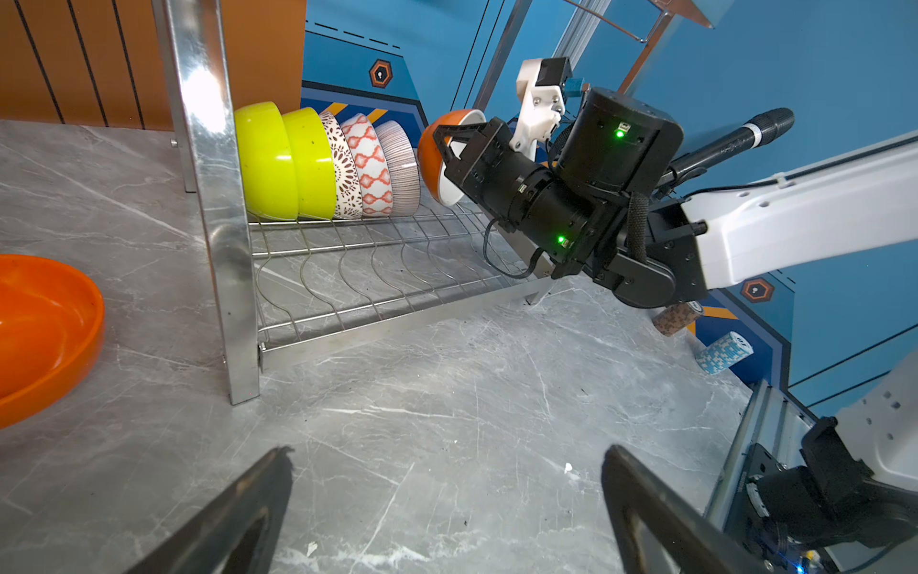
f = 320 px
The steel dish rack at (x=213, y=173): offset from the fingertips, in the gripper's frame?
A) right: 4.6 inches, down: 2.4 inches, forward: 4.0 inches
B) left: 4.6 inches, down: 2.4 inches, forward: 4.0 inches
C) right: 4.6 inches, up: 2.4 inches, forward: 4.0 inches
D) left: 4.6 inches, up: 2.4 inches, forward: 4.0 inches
D
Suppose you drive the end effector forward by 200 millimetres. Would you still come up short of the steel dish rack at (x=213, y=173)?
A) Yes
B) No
B
